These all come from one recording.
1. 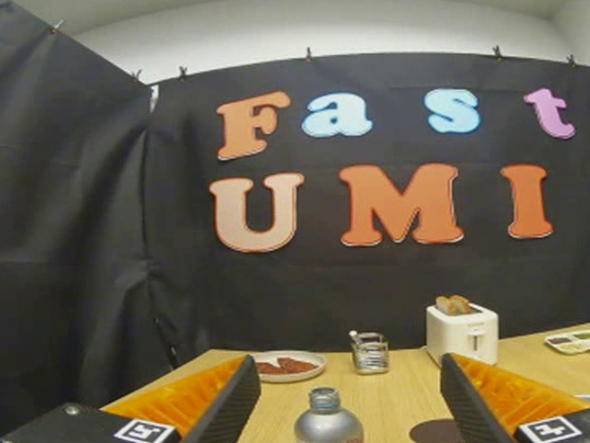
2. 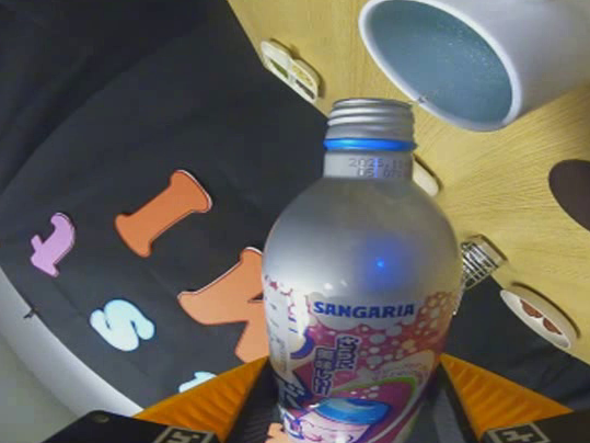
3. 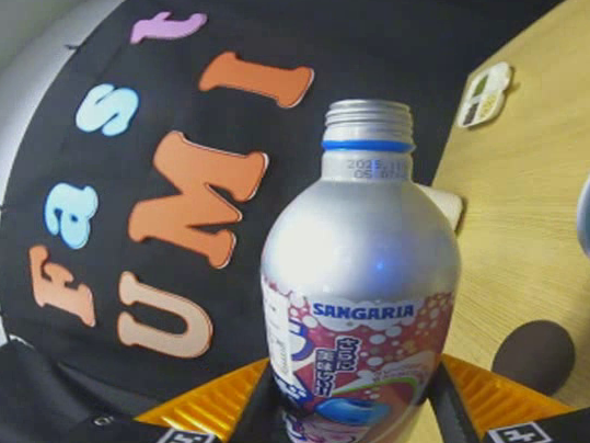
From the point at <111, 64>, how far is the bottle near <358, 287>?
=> ~109.1 cm
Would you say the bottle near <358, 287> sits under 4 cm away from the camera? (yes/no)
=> no
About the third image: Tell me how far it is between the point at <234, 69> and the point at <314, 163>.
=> I'd say 34.6 cm.
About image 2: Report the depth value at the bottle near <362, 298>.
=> 8.9 cm.
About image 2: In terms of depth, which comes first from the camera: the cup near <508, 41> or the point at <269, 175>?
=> The cup near <508, 41>, it seems.
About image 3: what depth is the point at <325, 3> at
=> Somewhere near 75.5 cm.
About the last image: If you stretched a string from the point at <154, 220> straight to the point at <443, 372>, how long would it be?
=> About 91.1 cm.
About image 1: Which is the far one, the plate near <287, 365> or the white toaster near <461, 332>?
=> It would be the plate.
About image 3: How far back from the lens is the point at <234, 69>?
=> 81.9 cm or so.
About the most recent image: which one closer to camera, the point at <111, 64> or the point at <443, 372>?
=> The point at <443, 372> is nearer.
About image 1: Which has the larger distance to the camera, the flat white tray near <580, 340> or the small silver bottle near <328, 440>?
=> It's the flat white tray.
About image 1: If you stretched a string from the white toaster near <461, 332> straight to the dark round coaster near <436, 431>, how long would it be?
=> roughly 28.5 cm
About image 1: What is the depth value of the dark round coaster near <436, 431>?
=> About 41.5 cm.
